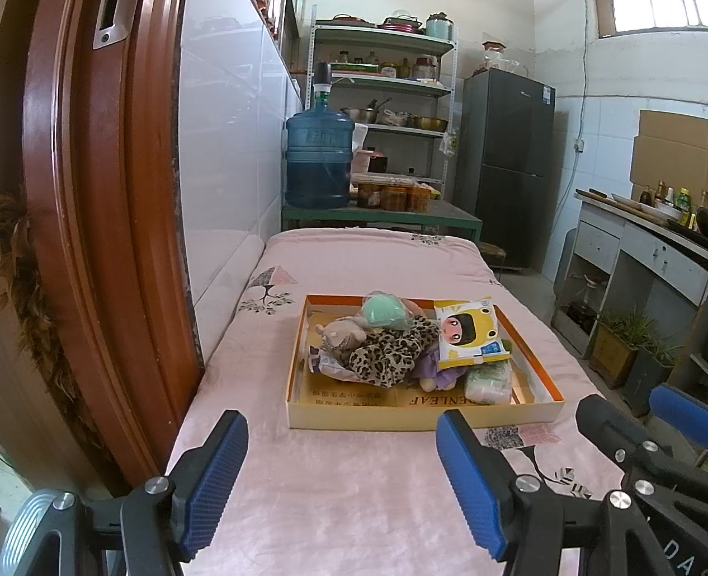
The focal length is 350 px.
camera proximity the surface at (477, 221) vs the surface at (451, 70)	The surface at (477, 221).
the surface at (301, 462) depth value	0.3m.
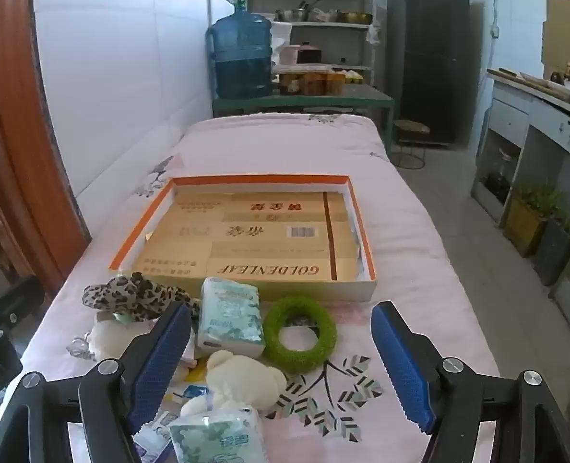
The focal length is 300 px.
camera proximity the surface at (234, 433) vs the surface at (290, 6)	The surface at (234, 433).
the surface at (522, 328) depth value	0.8m.
